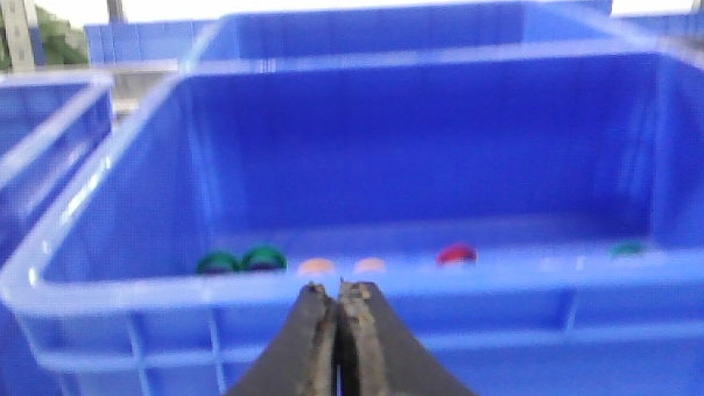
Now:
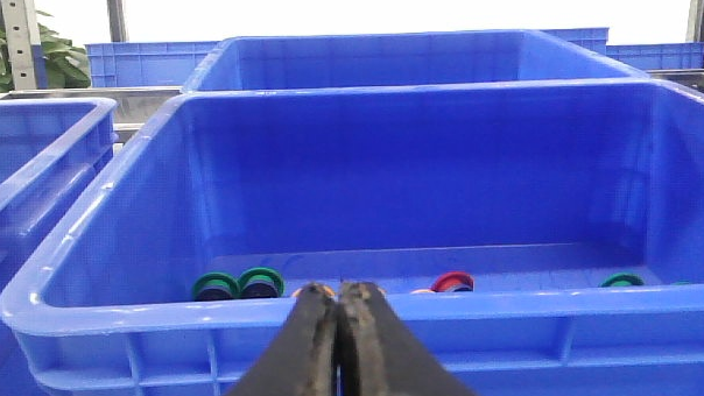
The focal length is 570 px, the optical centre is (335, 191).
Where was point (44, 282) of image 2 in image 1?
[44, 261]
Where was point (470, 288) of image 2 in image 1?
[473, 261]
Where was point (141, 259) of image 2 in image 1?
[142, 238]
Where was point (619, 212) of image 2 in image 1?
[624, 183]
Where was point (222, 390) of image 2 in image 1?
[224, 373]
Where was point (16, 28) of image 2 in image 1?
[13, 9]
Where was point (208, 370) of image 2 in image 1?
[210, 349]
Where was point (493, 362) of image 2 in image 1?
[496, 336]
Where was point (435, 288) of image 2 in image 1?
[438, 261]
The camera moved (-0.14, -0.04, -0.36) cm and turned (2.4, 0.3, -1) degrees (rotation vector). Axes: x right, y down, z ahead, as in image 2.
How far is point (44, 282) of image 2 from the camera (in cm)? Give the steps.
Same point in image 1: (44, 261)
Lens distortion: small
Corrected for the turn = (44, 261) rotated by (-2.4, -0.3, 1) degrees = (37, 280)
Parallax in x = 37 − 44 = -7 px, too small to triangulate
Estimated depth ≈ 23.2 cm
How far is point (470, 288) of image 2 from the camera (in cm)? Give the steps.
Same point in image 1: (473, 261)
Lens distortion: small
Corrected for the turn = (473, 261) rotated by (-2.4, -0.3, 1) degrees = (469, 288)
Parallax in x = 469 − 470 = -1 px, too small to triangulate
Estimated depth ≈ 45.0 cm
